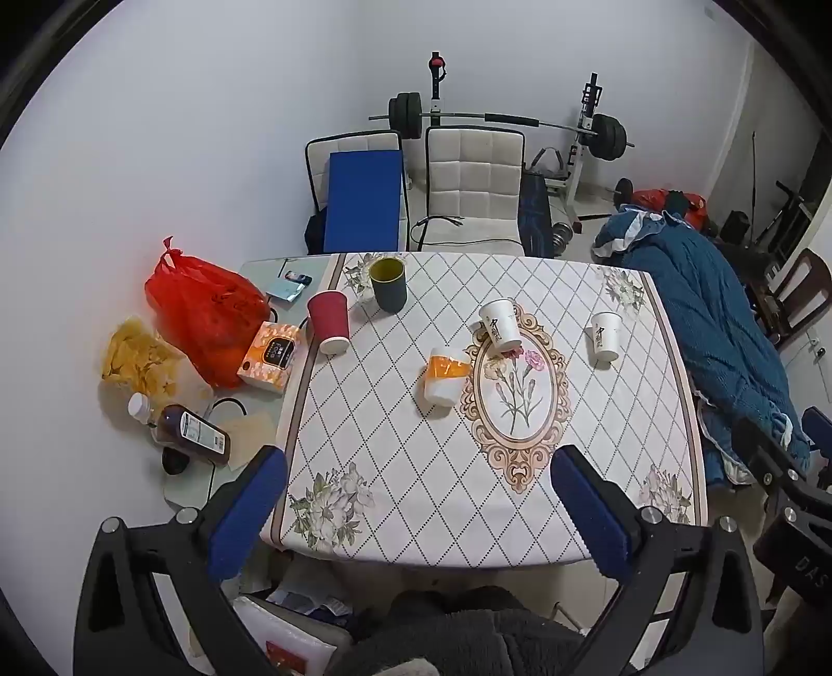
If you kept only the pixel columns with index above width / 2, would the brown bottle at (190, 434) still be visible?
no
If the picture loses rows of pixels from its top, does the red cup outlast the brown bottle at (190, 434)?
no
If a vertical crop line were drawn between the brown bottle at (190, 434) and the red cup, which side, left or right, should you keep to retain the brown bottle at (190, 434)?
left
